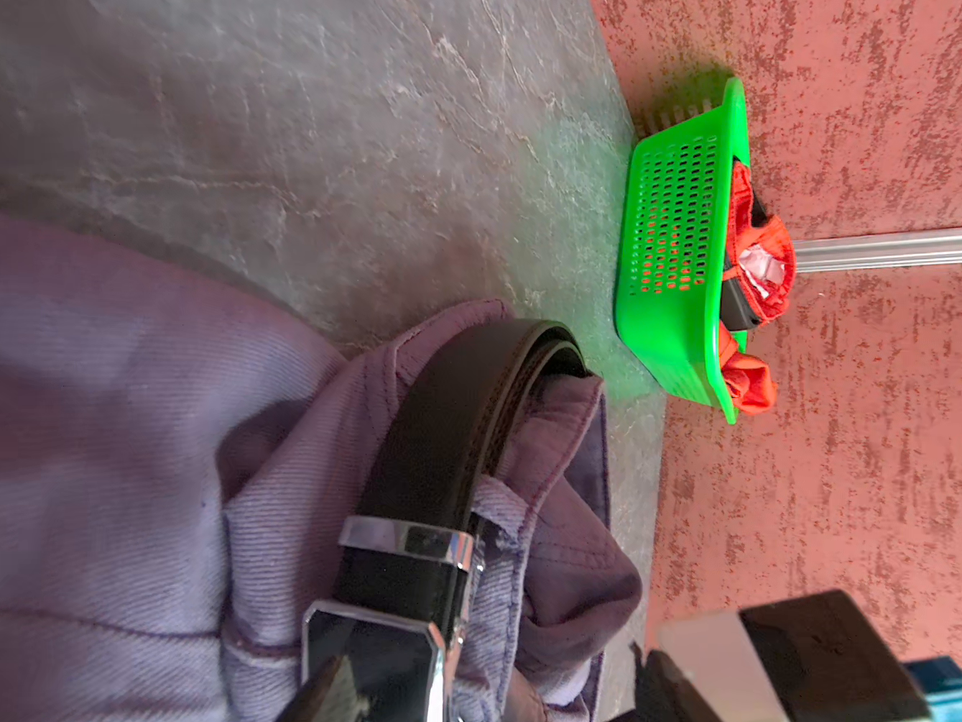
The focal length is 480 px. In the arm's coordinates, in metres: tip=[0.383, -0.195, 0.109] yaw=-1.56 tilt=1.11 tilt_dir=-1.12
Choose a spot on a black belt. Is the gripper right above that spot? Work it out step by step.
Black belt: at (393, 618)
Going straight down, the gripper lands at: (268, 596)
Offset right in the image ≈ 0.013 m
Offset up in the image ≈ -0.004 m
Image right, in the arm's axes = (cos(yaw), sin(yaw)) = (cos(-1.56), sin(-1.56)) = (0.011, -1.000)
Image up, in the arm's axes = (-sin(yaw), cos(yaw)) = (1.000, 0.011)
Move = offset right × image right + offset up × image up = 0.013 × (0.011, -1.000) + (-0.004) × (1.000, 0.011) = (-0.004, -0.013) m
New position = tip + move = (0.383, -0.195) + (-0.004, -0.013) = (0.379, -0.208) m
Distance to move = √((-0.004)² + (-0.013)²) = 0.014 m
Lined up (within 0.02 m)? 0.014 < 0.02, so yes
